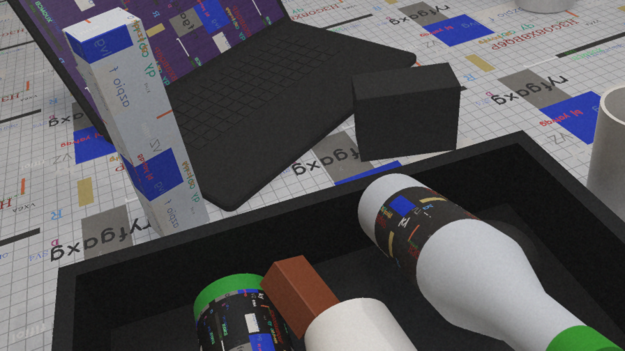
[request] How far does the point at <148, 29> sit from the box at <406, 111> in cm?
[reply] 37.5
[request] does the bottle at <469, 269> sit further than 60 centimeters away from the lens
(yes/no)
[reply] no
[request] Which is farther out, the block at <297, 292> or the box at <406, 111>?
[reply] box
